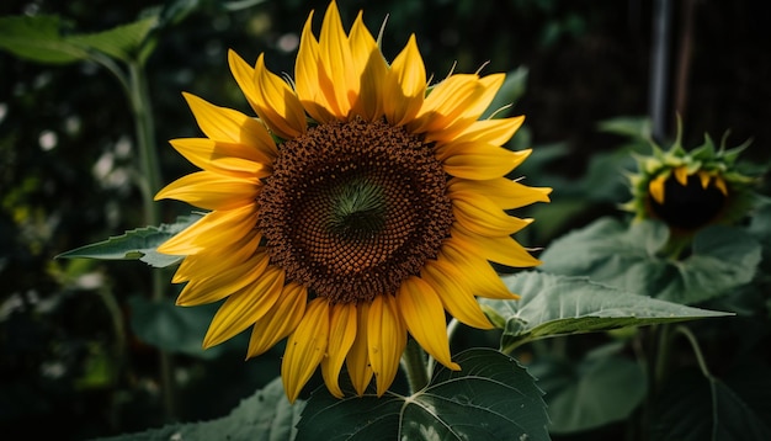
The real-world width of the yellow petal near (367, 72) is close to 16 mm.
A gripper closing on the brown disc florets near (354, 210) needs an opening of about 105 mm.
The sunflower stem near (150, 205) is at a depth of 849 mm.
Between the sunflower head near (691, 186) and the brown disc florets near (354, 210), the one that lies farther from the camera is the sunflower head.
